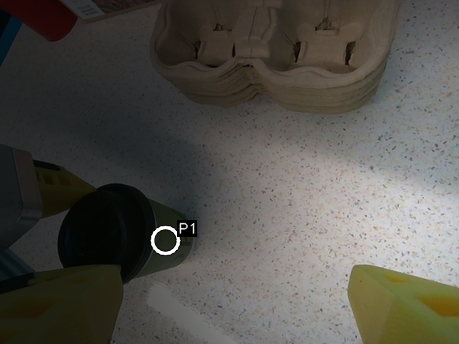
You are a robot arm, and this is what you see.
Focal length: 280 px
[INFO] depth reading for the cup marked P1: 0.243 meters
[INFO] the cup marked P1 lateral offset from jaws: left 0.059 meters
